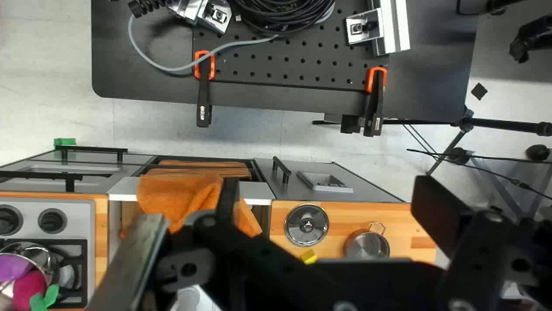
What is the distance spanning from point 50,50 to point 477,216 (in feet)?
4.984

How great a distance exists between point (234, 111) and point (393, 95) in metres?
0.877

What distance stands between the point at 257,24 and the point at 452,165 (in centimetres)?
134.0

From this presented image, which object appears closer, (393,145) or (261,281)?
(261,281)

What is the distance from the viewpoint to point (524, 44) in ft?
4.646

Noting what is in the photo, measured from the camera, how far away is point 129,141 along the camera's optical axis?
132.7cm

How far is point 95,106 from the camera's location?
4.222 feet

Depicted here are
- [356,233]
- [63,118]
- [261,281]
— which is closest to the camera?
[261,281]

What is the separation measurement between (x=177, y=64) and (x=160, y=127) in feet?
2.885

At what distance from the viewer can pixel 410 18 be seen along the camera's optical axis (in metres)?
0.572

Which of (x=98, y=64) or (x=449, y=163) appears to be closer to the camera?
(x=98, y=64)

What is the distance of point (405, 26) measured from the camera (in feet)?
1.728

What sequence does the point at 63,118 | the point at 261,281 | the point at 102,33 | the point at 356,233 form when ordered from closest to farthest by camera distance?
the point at 261,281 → the point at 102,33 → the point at 356,233 → the point at 63,118

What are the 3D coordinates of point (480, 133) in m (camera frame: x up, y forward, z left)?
(0.108, 1.552, -0.989)

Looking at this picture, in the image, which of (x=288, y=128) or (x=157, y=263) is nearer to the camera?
(x=157, y=263)

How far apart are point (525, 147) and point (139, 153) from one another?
1.818 m

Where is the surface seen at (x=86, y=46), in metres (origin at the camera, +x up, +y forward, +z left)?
(0.423, 1.251, 0.736)

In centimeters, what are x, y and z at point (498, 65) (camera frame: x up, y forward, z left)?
(42.1, 150.0, -104.1)

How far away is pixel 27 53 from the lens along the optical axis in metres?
1.223

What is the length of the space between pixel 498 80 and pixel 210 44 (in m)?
1.536

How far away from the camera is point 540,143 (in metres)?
1.584

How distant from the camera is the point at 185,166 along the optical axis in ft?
3.791

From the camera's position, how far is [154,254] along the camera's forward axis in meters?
0.095
